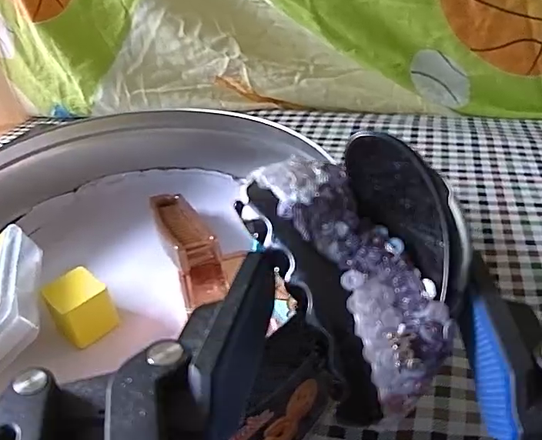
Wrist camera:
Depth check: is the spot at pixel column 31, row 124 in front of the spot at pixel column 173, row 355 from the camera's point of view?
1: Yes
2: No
2
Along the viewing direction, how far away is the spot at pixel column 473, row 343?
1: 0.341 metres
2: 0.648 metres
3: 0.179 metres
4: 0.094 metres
4
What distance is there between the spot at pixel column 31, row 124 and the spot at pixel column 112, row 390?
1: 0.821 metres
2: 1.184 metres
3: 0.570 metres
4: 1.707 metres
3
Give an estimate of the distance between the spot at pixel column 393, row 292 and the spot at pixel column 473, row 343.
0.022 metres
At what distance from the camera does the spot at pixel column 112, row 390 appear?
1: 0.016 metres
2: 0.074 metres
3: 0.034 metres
2
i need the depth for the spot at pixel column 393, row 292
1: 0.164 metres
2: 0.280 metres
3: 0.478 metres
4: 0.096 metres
4
